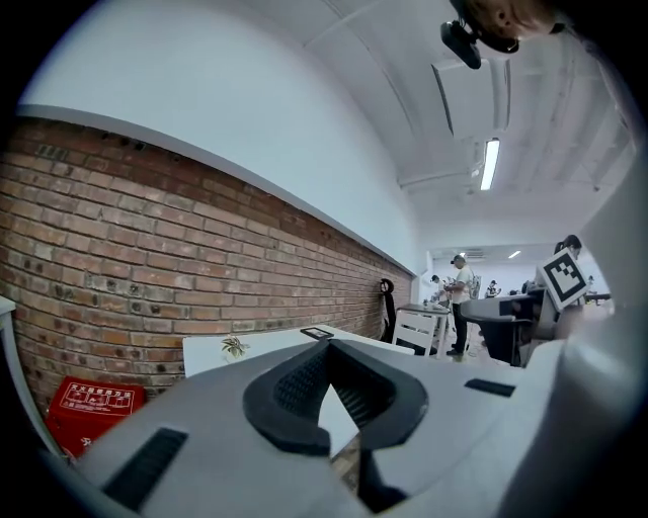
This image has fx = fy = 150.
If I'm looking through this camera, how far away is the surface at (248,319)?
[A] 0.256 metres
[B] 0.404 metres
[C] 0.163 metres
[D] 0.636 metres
[D]
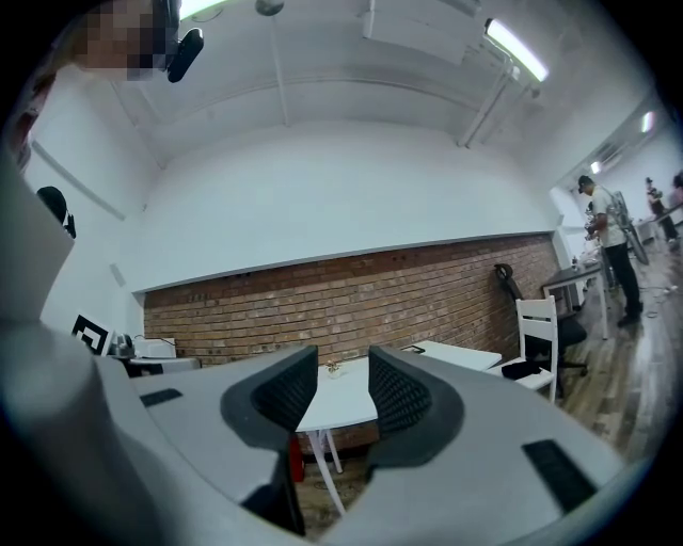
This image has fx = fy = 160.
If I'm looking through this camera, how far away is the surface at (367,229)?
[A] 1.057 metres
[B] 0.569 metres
[A]
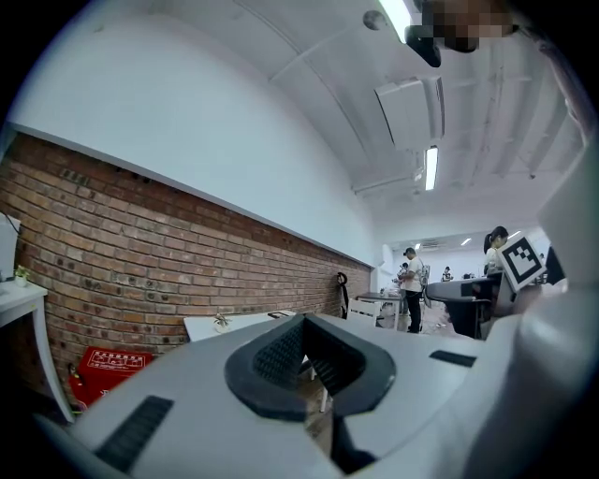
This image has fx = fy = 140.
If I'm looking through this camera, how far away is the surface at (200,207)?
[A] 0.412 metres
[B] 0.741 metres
[B]
